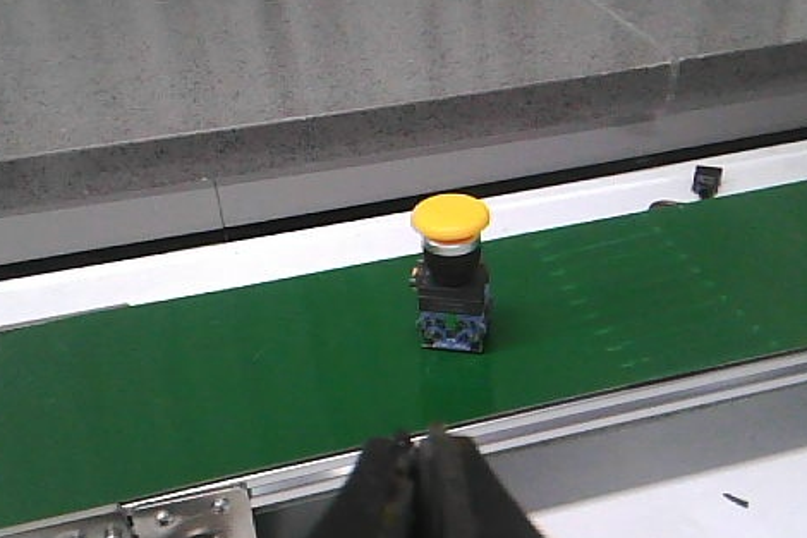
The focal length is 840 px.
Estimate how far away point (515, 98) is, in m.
0.655
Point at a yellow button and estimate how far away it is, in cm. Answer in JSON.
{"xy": [447, 217], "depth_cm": 39.6}
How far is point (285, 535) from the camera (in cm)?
42.8
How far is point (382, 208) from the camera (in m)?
0.698
